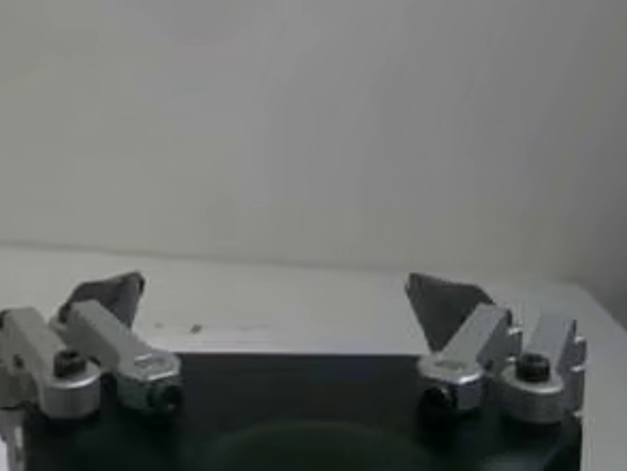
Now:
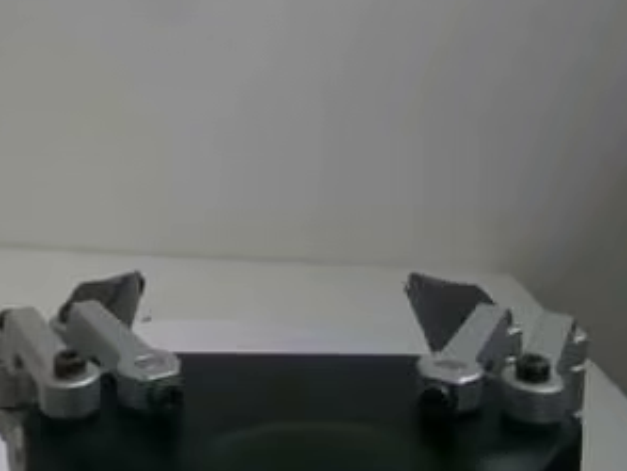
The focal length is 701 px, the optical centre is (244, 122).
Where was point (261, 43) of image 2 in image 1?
[312, 39]
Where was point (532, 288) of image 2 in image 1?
[600, 298]
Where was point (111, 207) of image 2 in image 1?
[156, 208]
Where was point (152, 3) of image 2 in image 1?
out of view
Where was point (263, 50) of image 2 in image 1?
[314, 45]
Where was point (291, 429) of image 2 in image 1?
on the gripper
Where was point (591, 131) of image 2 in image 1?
out of view
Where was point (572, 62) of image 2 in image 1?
out of view
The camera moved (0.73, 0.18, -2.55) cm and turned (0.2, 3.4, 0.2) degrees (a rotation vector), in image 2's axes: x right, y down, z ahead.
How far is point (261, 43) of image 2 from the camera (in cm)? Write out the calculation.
Match in image 1: (312, 39)
Lens distortion: small
With the camera's turn undone = (312, 39) rotated by (-0.2, -3.4, -0.2) degrees = (270, 42)
Parallax in x = 270 - 261 = 9 px, too small to triangulate
Depth by eye ~ 66.8 cm
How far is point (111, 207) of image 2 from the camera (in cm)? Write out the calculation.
Match in image 1: (156, 208)
Lens distortion: small
With the camera's turn undone = (156, 208) rotated by (-0.2, -3.4, -0.2) degrees = (114, 212)
Parallax in y = 212 - 207 = 5 px, too small to triangulate
Depth by eye ~ 69.9 cm
